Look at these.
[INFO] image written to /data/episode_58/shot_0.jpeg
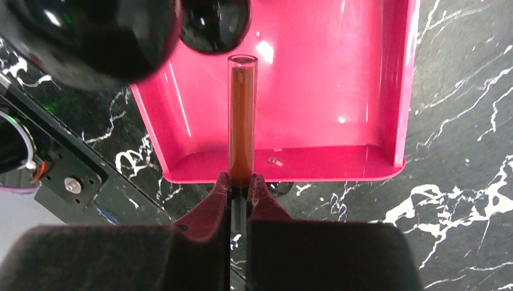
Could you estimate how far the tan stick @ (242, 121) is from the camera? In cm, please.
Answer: 11.7 cm.
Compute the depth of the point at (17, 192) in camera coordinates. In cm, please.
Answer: 32.1 cm.
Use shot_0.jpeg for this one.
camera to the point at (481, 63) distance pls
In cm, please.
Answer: 16.5 cm.
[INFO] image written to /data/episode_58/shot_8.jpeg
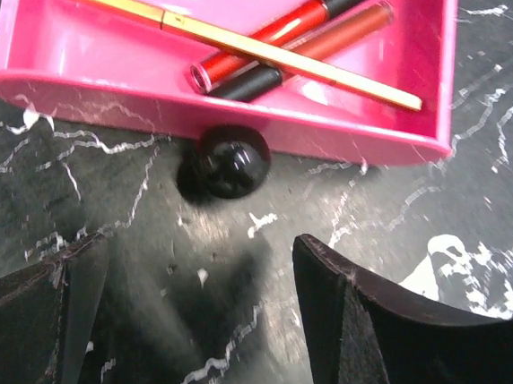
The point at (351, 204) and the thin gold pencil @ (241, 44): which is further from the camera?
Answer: The point at (351, 204).
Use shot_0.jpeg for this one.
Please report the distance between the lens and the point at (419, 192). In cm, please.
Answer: 21.0 cm.
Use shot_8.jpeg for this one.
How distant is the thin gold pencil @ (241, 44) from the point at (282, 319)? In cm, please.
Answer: 11.9 cm.
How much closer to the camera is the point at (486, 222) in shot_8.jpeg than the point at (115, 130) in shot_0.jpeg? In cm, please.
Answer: 3.6 cm.
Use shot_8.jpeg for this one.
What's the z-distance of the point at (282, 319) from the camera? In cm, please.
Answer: 17.3 cm.
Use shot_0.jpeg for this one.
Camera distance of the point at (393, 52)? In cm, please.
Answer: 15.4 cm.
